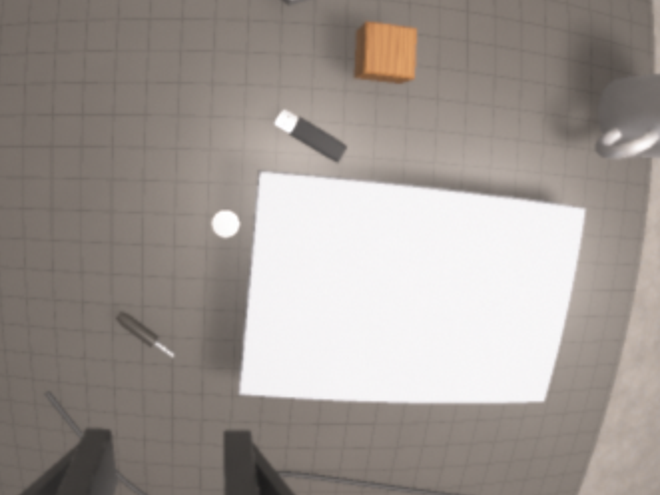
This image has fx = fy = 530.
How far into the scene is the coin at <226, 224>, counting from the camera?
372 mm.
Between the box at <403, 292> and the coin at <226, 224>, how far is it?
133 mm.
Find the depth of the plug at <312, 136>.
364 mm.
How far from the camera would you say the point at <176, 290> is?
378 mm.
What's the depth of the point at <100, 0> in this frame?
329 mm.
